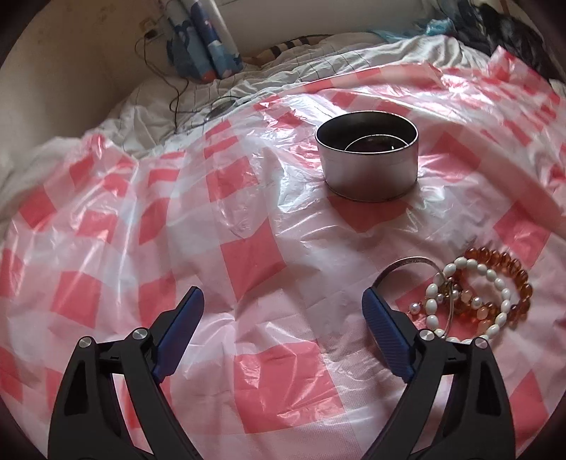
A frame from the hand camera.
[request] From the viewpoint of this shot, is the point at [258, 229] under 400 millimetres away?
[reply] Yes
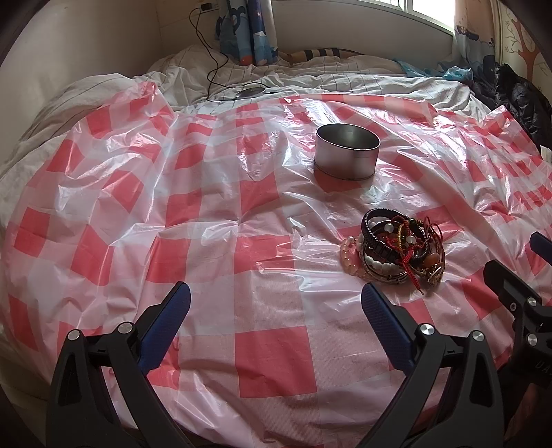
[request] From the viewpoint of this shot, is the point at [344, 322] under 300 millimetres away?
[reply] Yes
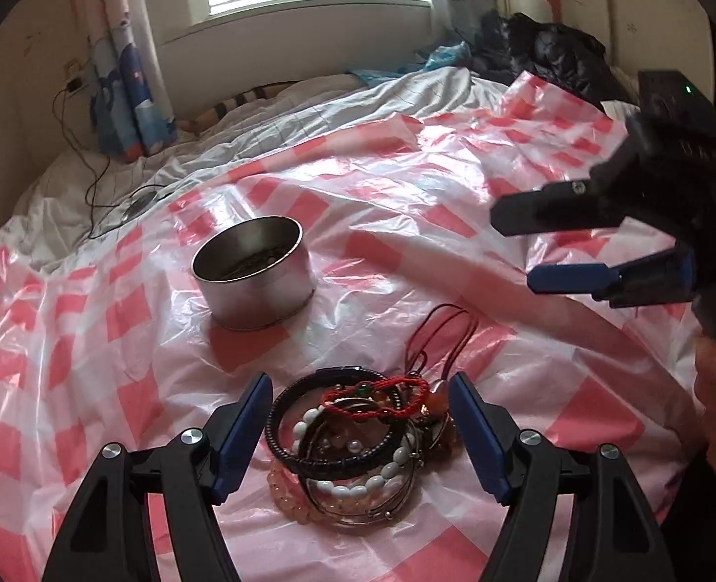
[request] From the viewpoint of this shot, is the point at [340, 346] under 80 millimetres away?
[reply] No
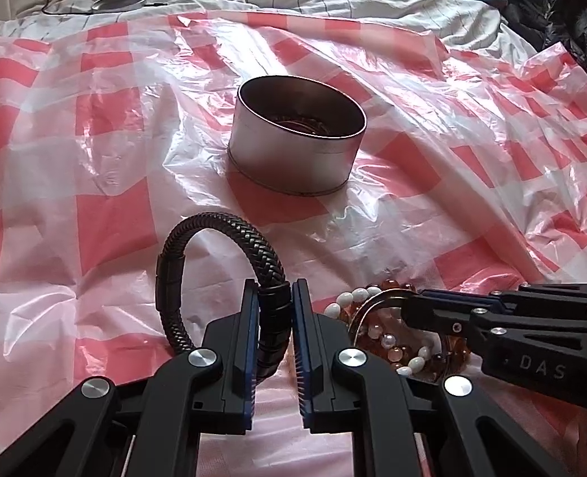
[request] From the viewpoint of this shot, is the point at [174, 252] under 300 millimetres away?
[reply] Yes
